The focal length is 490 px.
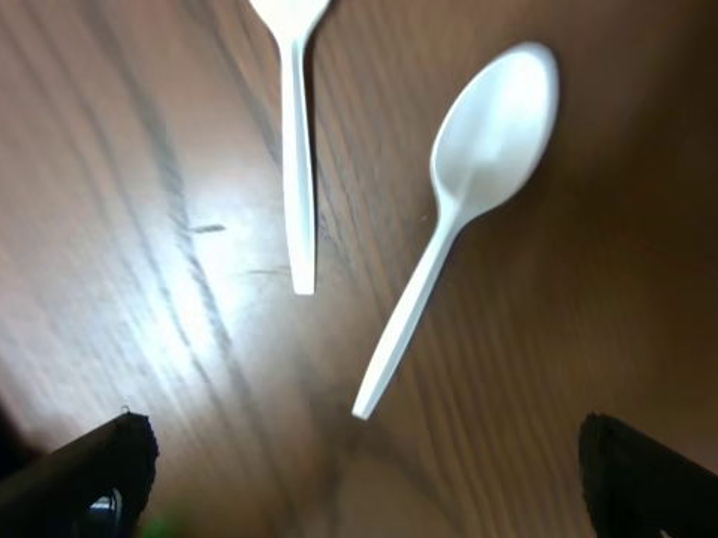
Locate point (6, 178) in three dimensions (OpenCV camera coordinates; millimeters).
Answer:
(-157, -40, 215)

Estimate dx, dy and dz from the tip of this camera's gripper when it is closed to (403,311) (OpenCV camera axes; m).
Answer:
(0.020, -0.015, 0.116)

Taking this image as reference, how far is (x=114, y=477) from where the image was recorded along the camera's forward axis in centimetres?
8.3

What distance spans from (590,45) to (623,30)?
12 millimetres

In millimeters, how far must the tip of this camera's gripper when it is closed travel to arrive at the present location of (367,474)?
156

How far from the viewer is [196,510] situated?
0.25 m

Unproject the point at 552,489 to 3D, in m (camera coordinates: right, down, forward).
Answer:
(0.092, 0.104, 0.228)

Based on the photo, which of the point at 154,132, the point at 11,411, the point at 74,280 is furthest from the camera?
the point at 11,411

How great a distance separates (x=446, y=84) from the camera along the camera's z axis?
0.608 ft

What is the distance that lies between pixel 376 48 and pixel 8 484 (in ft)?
0.57

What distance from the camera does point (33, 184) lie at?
0.703 ft

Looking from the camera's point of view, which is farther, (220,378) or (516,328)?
(220,378)

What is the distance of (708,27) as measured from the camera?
0.562 ft

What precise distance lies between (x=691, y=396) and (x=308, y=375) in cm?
16.9

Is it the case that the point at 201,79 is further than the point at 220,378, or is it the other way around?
the point at 220,378

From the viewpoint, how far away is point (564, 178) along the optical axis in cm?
19.0

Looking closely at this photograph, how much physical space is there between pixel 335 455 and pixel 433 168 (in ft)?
0.47

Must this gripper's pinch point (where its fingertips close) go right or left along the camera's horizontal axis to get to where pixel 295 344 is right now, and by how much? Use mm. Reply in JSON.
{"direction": "left", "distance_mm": 28}

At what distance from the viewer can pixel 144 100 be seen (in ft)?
0.65

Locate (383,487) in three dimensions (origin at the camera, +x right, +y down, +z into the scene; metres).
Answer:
(0.012, 0.107, 0.237)

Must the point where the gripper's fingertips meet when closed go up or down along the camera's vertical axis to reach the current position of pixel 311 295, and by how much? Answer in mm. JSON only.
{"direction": "up", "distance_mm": 22}

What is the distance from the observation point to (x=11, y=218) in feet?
0.72

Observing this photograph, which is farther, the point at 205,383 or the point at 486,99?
the point at 205,383

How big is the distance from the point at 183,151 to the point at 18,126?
0.244ft

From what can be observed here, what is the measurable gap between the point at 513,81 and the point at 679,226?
0.09 m

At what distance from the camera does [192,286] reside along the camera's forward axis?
21.9cm

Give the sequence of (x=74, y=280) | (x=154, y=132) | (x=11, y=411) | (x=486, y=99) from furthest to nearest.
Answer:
(x=11, y=411) → (x=74, y=280) → (x=154, y=132) → (x=486, y=99)
